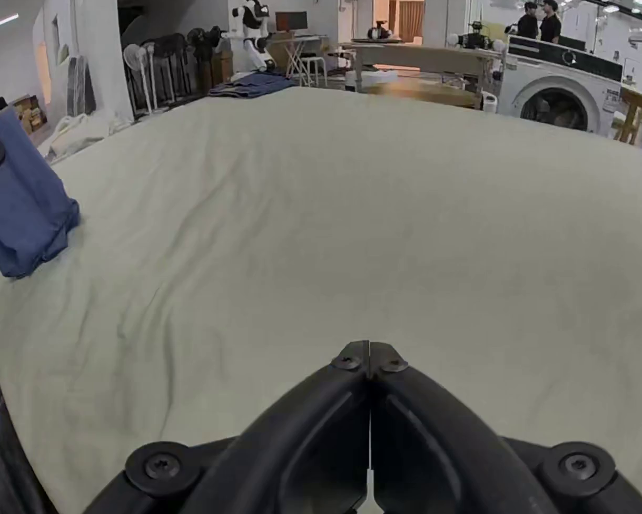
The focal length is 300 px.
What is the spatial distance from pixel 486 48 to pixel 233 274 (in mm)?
2816

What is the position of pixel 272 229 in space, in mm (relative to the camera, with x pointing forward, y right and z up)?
(336, -56, 30)

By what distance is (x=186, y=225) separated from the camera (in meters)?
0.35

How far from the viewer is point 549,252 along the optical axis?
0.26 metres

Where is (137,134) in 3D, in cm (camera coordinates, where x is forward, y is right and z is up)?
(71.1, -53.7, 32.0)

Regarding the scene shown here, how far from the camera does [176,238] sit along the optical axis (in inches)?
13.24

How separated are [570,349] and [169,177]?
579mm

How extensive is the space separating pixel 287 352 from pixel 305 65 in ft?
15.87

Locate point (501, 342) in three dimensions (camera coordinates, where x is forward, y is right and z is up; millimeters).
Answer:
(199, 136, -71)

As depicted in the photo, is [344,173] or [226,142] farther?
[226,142]

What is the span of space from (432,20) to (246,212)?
632.2 cm

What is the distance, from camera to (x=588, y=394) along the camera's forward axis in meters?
0.15

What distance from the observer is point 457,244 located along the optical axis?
291 millimetres

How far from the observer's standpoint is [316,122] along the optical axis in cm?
64.1

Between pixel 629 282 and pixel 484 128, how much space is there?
1.742ft

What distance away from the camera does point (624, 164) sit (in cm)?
43.5

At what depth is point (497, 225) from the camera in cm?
30.8

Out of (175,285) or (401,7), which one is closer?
(175,285)

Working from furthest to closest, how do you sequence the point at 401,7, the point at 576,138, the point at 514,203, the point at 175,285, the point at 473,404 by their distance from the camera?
the point at 401,7 → the point at 576,138 → the point at 514,203 → the point at 175,285 → the point at 473,404

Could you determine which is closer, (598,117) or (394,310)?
(394,310)

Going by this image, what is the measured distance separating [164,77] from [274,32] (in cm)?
207.6

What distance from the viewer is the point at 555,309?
210 millimetres

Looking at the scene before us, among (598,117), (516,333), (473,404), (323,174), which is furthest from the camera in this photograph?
(598,117)
